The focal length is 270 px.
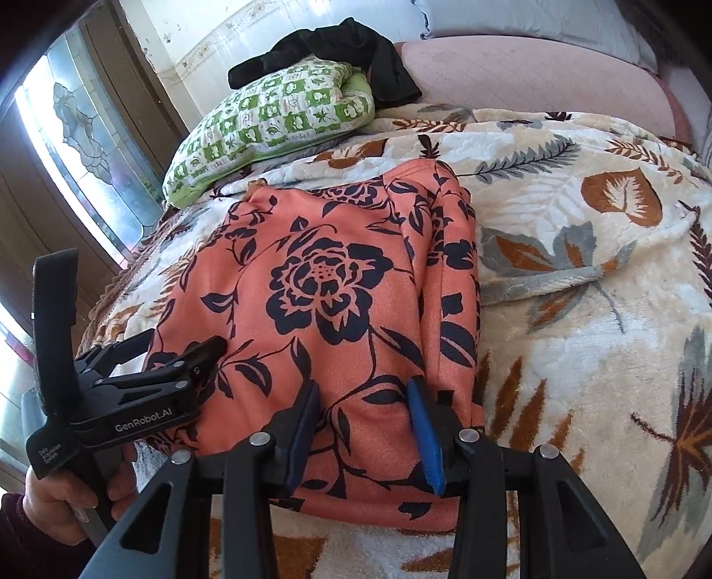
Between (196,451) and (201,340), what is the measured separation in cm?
7.9

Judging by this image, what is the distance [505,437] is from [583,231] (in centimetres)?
19.4

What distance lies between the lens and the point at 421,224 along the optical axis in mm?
158

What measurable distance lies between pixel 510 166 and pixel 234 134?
471mm

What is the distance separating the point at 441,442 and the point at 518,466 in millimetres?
27

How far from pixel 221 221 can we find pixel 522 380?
0.457 m

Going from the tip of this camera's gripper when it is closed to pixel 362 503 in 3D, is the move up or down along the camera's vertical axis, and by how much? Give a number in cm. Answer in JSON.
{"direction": "down", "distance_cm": 4.1}

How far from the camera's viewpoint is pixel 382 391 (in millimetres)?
105

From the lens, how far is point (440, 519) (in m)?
0.084

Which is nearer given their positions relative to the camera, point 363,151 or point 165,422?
point 165,422

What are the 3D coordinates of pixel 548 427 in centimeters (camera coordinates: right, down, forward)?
(9.6, 5.8, 10.7)

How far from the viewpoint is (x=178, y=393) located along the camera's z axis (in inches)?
4.50

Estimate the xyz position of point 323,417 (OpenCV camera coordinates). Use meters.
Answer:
(-0.015, 0.042, 0.105)

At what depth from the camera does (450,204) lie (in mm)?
168

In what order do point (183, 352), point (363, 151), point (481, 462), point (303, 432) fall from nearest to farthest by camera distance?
1. point (481, 462)
2. point (303, 432)
3. point (183, 352)
4. point (363, 151)

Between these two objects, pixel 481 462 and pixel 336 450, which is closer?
pixel 481 462

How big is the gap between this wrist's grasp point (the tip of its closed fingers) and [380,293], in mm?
47

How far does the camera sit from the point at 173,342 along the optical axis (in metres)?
0.163

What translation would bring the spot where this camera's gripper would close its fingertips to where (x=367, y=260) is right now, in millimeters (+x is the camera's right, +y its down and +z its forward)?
(3, -65, 18)

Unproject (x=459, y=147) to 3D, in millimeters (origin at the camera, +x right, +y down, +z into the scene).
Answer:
(134, -227, 305)

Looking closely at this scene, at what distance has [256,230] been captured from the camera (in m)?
0.222

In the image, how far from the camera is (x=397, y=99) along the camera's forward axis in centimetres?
39.9

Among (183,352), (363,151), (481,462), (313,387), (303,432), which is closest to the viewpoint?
(481,462)

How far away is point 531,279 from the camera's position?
0.522 ft

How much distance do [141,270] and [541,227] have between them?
2.155 feet

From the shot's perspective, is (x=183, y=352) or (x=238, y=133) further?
(x=238, y=133)

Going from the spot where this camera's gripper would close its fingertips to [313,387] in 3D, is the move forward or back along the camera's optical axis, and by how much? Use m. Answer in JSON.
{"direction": "back", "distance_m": 0.023}
